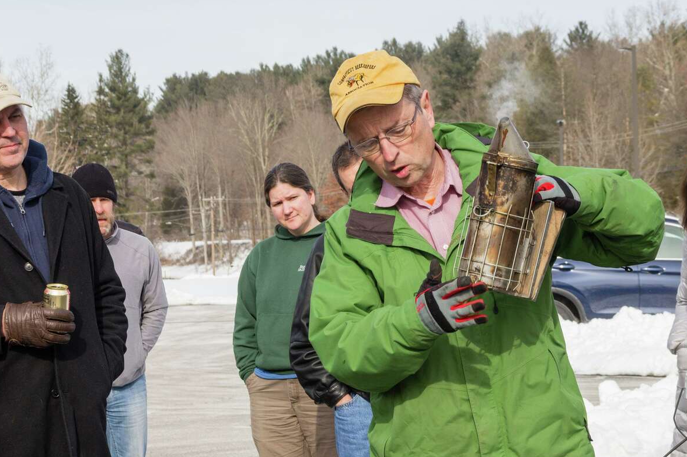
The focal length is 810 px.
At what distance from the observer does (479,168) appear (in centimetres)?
253

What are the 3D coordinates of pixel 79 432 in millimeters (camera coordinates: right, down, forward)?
(-1043, 806, 3209)

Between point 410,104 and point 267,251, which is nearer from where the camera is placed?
point 410,104

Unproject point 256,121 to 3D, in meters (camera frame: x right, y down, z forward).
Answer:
(-7.00, -8.63, 65.38)

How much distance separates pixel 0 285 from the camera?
3106 millimetres

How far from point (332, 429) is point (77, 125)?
61763 mm

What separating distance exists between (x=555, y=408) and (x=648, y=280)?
9.91 metres

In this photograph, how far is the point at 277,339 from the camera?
461cm

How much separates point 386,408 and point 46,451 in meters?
1.46

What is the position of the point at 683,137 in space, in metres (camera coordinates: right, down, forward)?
(20.44, -5.50, 48.84)

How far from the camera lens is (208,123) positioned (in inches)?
2722

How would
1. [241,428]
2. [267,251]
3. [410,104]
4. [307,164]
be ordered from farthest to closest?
[307,164], [241,428], [267,251], [410,104]

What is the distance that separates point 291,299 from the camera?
4683mm

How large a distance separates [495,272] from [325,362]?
596 mm

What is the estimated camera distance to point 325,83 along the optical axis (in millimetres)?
71635

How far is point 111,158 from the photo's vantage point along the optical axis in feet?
210

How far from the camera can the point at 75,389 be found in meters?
3.20

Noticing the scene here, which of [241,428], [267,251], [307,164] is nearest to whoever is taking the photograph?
[267,251]

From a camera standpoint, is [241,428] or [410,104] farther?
[241,428]

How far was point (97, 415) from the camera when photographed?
327 cm

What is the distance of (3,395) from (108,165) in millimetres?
64079

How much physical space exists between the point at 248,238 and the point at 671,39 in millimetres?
34589
